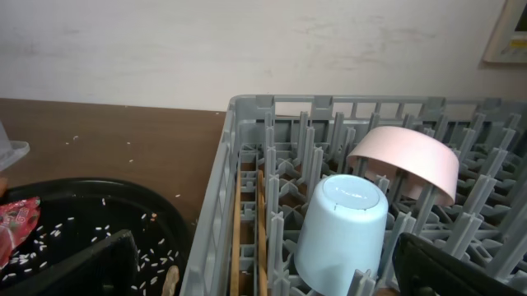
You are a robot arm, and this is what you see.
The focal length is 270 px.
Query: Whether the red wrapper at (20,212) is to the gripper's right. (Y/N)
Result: N
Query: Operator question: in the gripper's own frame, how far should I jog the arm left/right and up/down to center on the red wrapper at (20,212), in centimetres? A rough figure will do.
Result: left: 30 and down: 14
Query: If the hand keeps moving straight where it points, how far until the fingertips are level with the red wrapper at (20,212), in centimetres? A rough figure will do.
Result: 19
